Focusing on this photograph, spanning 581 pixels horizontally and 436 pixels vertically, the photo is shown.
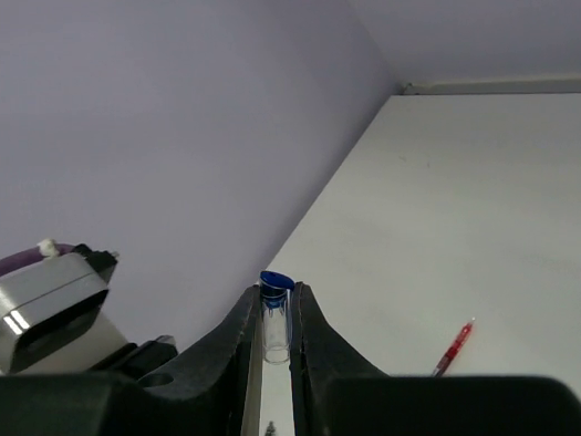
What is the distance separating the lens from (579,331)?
37.8cm

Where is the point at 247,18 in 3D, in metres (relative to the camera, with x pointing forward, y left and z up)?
(0.668, 0.064, 0.298)

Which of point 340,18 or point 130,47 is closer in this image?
point 130,47

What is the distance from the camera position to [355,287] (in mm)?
587

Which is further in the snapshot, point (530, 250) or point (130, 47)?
point (130, 47)

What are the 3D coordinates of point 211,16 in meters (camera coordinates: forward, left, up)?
(0.640, 0.112, 0.289)

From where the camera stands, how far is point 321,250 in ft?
2.224

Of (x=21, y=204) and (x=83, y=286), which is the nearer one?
(x=83, y=286)

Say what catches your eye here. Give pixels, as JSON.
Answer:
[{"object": "small clear cap", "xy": [276, 323]}]

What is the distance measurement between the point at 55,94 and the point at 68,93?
1.4 cm

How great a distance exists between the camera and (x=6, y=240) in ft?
1.835

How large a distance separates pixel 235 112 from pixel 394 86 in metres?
0.335

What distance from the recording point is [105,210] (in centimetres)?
61.7

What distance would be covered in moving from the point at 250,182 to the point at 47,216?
301 mm

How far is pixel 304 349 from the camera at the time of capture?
9.0 cm

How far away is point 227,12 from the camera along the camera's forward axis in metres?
0.650

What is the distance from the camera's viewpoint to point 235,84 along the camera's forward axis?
0.679 metres

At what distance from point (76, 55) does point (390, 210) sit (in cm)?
46.3
